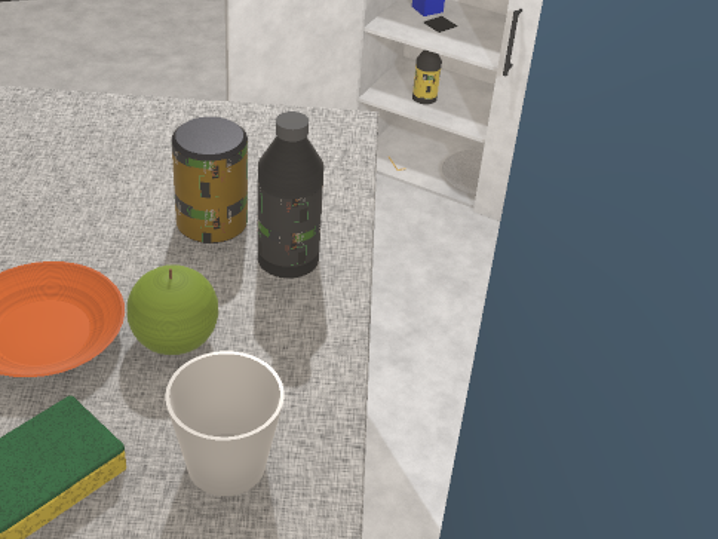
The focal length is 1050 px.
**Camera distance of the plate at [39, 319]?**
Roughly 0.950 metres from the viewpoint.

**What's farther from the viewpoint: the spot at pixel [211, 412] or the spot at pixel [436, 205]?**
the spot at pixel [436, 205]

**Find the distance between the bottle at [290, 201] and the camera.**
The depth is 0.960 metres.

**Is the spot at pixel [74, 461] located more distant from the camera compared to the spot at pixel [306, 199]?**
No.

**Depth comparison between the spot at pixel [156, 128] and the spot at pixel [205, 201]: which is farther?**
Farther: the spot at pixel [156, 128]

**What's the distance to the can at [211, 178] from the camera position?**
Somewhere near 0.996 metres.

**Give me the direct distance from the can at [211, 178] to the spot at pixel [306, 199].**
0.101 metres

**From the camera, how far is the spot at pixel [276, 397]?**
It's roughly 0.809 metres from the lens.

